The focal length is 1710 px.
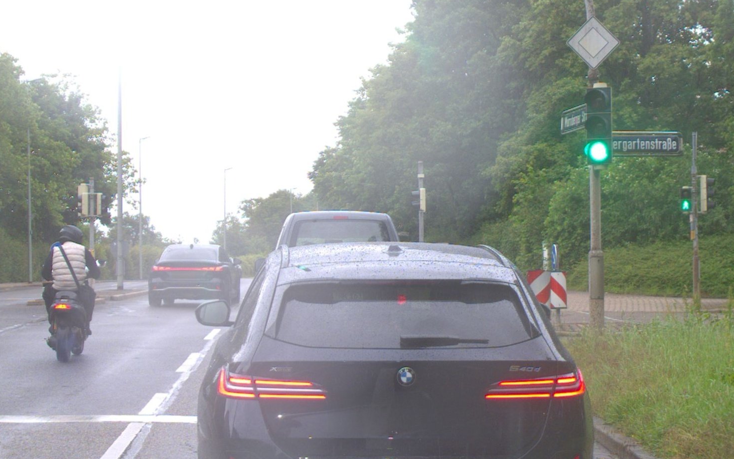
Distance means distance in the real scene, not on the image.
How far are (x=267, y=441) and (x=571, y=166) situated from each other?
161 ft

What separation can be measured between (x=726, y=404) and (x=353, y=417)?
4.91 m

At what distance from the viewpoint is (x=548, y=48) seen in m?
58.2

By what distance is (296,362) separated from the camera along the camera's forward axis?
7285 mm

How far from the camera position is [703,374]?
13.4 m

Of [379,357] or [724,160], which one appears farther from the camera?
[724,160]

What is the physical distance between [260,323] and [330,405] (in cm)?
47

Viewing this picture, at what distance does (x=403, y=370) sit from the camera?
23.7ft

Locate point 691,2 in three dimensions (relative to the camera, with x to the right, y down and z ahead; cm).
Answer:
(1080, -751, 5702)

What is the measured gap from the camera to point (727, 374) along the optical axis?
13393 millimetres

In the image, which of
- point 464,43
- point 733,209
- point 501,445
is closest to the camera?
point 501,445

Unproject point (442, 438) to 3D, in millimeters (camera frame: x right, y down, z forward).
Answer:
(319, 875, 7208)

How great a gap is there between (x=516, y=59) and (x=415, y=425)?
54.0m

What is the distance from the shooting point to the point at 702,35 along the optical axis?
59709 mm

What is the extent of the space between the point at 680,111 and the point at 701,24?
579 centimetres

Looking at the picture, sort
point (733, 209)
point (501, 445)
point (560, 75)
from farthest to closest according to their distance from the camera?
point (560, 75) > point (733, 209) > point (501, 445)

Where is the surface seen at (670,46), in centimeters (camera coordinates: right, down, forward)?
(996, -597, 5629)

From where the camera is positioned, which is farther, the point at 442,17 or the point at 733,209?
the point at 442,17

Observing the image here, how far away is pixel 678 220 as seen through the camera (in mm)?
47722

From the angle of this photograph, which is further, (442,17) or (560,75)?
(442,17)

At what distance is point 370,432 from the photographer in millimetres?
7181

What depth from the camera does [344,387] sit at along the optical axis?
7205 millimetres

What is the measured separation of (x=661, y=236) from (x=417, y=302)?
41534mm
